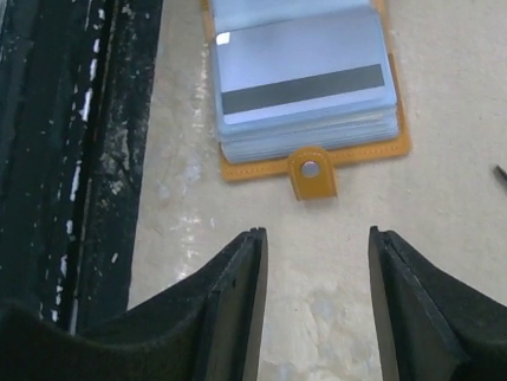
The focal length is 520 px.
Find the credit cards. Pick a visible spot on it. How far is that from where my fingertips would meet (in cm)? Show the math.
Where the fingertips would meet: pixel (319, 220), depth ≈ 14.8 cm
Credit cards: pixel (303, 81), depth ≈ 27.1 cm
Forward = object depth − fingertip depth = 27.1 − 14.8 = 12.3 cm
Right of the fingertips ≈ -1.0 cm
Down from the fingertips ≈ -5.1 cm
Total distance = √(forward² + right² + down²) = √(12.3² + (-1.0)² + (-5.1)²) = 13.4 cm
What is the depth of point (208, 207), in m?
0.282
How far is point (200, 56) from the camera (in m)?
0.302
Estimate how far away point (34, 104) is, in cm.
29.8
